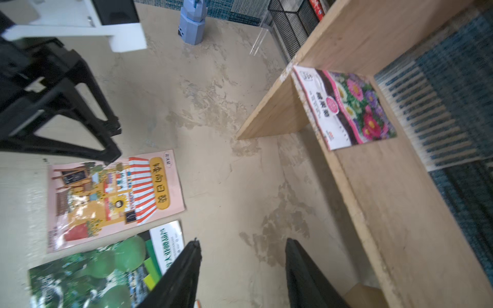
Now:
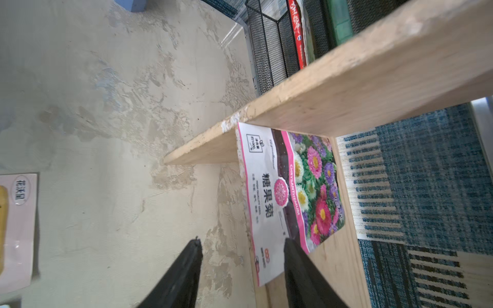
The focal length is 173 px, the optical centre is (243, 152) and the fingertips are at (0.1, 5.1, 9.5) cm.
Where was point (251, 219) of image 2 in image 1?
[315, 116]
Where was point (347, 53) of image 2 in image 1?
out of view
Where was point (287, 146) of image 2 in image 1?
[329, 78]
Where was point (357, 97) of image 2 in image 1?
[367, 20]
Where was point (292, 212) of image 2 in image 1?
[344, 117]
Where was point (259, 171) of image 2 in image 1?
[313, 90]
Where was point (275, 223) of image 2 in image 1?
[332, 121]
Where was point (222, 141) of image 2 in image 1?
[281, 94]
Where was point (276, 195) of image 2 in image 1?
[328, 105]
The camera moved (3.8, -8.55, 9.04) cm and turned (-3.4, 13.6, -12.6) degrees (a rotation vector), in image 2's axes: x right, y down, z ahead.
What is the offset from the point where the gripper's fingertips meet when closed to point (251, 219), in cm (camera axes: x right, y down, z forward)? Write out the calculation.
In image 1: (315, 116)
Lens distortion: small
Without the rotation = (315, 116) rotated by (3.4, -13.6, 12.6) degrees = (278, 119)
Disparity in y = 119 - 219 = -100 px
Pixels from centre = 119 - 152 = -33 px
Depth = (focal length × move down - pixels from centre × move ahead) / disparity = (173 × (-8.55) - (-33) × 9.04) / (-100) = (-1479.15 - (-298.32)) / (-100) = -1180.83 / (-100) = 11.8 cm
Right of the camera ≈ 0.5 cm
Down from the camera ≈ 4.2 cm
Offset = (right, down, depth) - fingertips = (0.5, 4.2, 11.8) - (0.1, 5.1, 9.5) = (0.4, -0.9, 2.3) cm
Between the fingers? no
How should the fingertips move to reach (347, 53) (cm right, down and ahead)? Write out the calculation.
In image 1: out of view, so can't triangulate
Estimated depth ≈ 8.5 cm
Right of the camera ≈ 5.1 cm
Down from the camera ≈ -4.5 cm
Offset = (right, down, depth) - fingertips = (5.1, -4.5, 8.5) - (0.1, 5.1, 9.5) = (5.0, -9.6, -1.0) cm
Between the fingers? no
